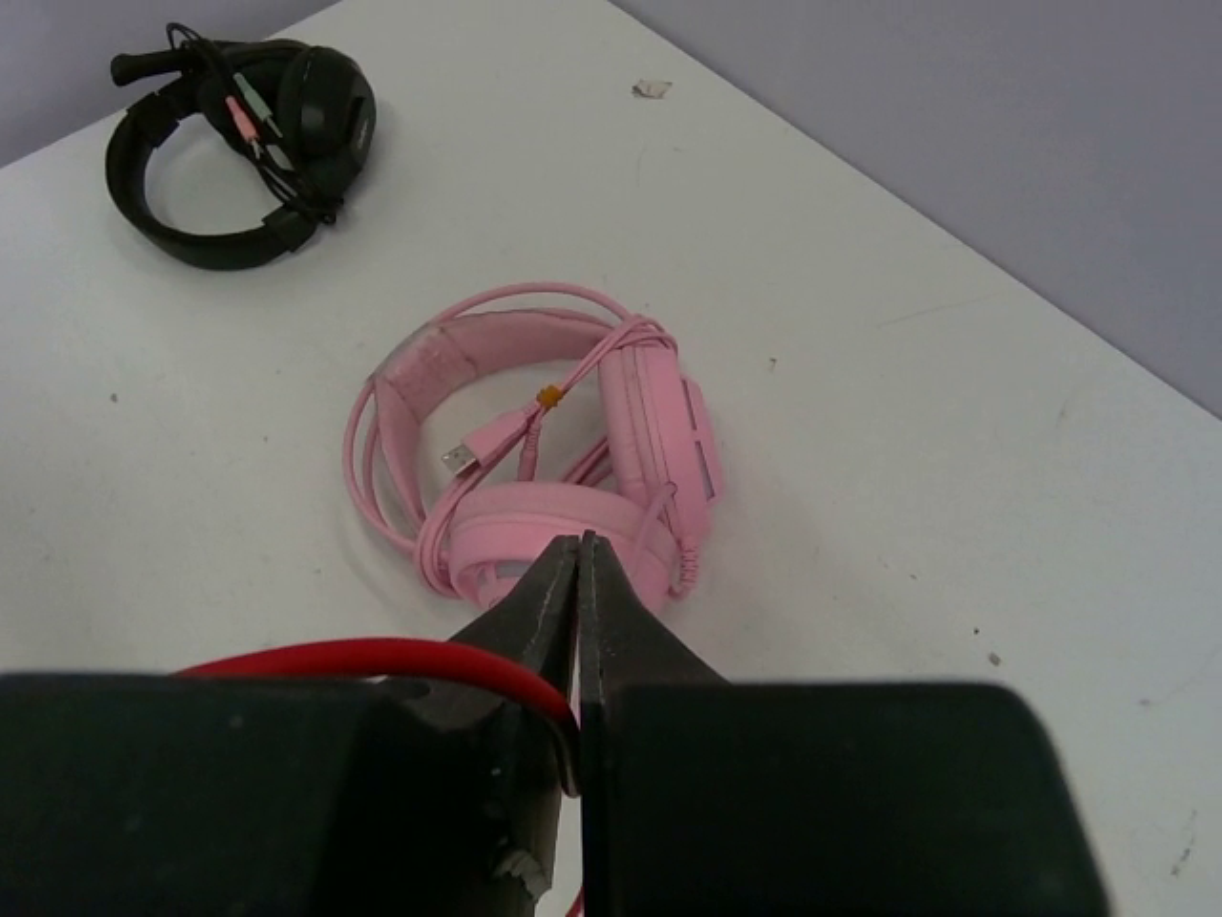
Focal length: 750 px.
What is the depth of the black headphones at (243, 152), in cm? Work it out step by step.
Actual size ≈ 16.9 cm
Edges: (114, 134), (360, 170)
Size in the image = sqrt((360 - 114)^2 + (170 - 134)^2) = 249 px
Depth = focal length * actual size / size in the image = 750 * 16.9 / 249 = 50.9 cm
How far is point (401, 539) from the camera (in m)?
0.358
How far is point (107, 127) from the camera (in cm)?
57.6
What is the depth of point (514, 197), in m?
0.532
